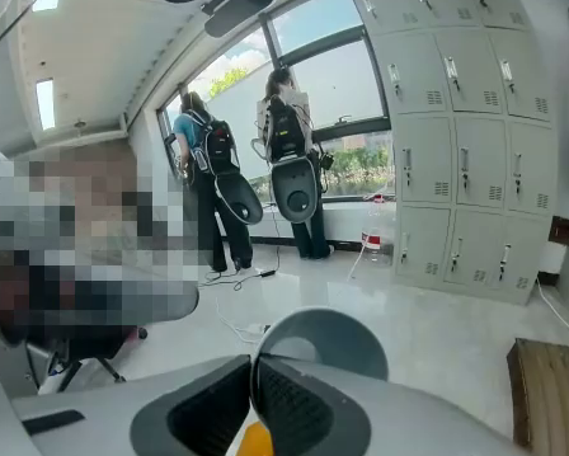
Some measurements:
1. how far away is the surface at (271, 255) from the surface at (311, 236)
1.6ft.
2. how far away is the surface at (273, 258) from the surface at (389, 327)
4.0ft.
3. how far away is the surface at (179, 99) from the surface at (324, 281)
11.7ft.
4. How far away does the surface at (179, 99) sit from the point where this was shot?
9.0ft.
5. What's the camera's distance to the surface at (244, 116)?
7.5ft.
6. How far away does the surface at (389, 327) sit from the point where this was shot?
2.7ft.
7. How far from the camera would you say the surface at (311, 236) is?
5.4ft.
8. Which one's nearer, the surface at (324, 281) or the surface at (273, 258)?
The surface at (324, 281).
